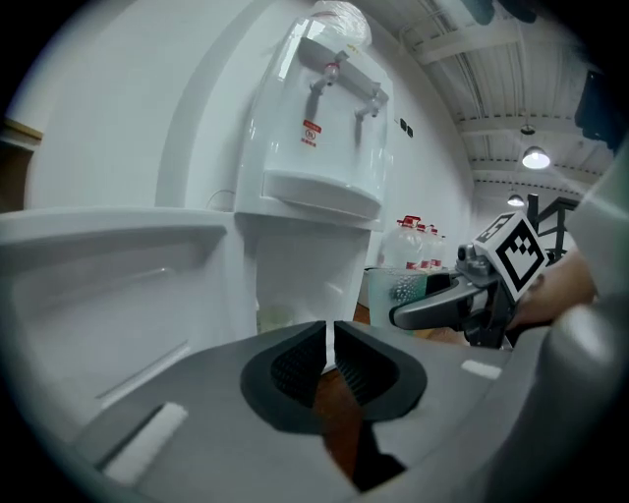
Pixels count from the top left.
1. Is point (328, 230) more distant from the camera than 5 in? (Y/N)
Y
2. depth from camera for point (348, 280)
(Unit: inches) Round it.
Its depth is about 15 in.
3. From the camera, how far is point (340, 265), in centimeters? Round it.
It's about 39 cm away.
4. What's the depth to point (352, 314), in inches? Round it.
Roughly 16 in from the viewpoint.
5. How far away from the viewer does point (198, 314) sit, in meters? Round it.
Estimated at 0.16 m.
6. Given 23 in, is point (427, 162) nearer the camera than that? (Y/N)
N
